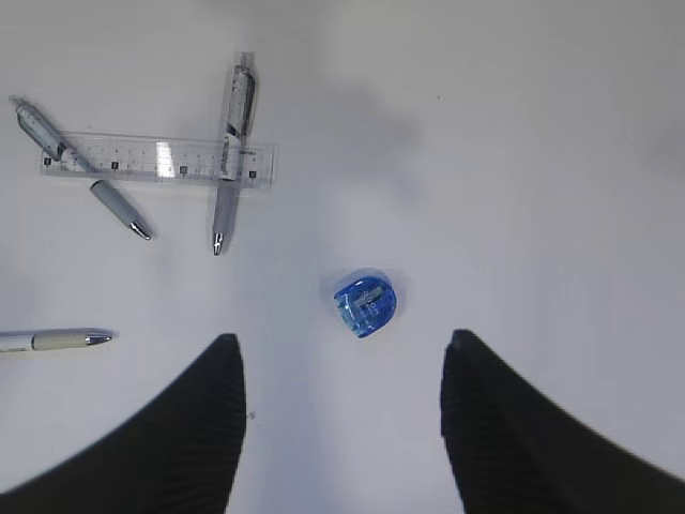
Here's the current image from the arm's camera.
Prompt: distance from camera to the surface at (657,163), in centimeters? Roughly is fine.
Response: 37 cm.

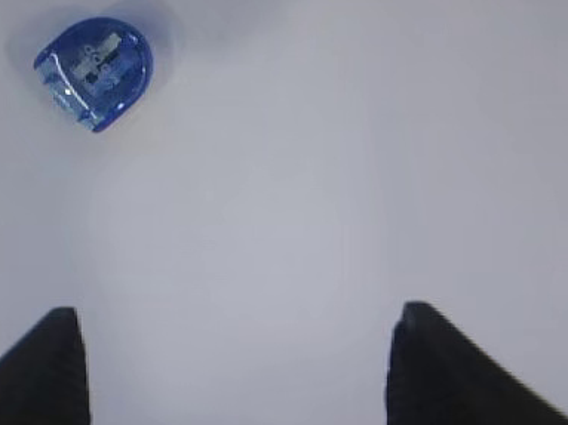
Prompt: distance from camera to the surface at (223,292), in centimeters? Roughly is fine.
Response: 30 cm.

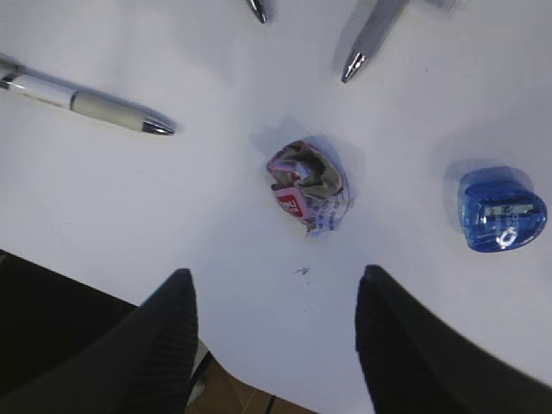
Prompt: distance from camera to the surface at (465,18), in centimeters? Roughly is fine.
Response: 21 cm.

